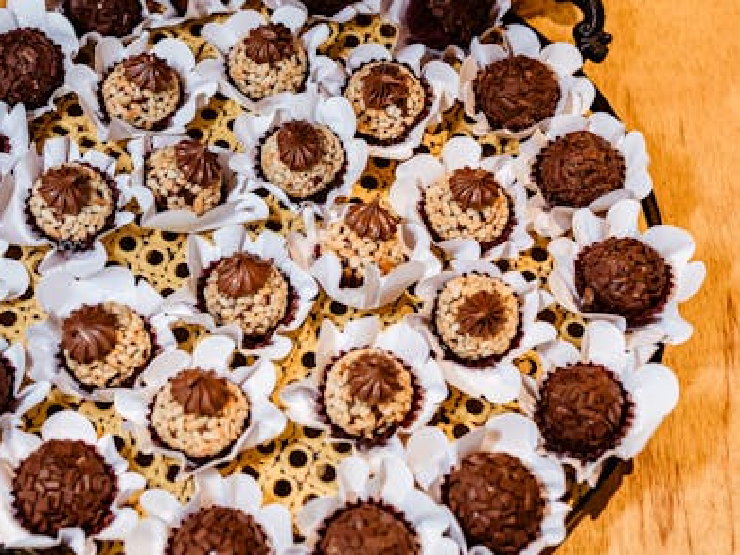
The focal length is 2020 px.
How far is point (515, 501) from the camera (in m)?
0.56
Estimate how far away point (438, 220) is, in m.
0.62
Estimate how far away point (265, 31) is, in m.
0.64
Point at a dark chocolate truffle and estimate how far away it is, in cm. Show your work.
Location: (496, 502)
Edge pixels: (464, 457), (525, 548)
Apparent size = √((525 − 464)² + (548 − 457)²) = 110 px
Real size ≈ 3.0 cm
Depth = focal length × real size / apparent size = 2020 × 3.0 / 110 = 55.1 cm
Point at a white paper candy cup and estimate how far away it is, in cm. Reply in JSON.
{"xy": [273, 531], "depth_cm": 56.1}
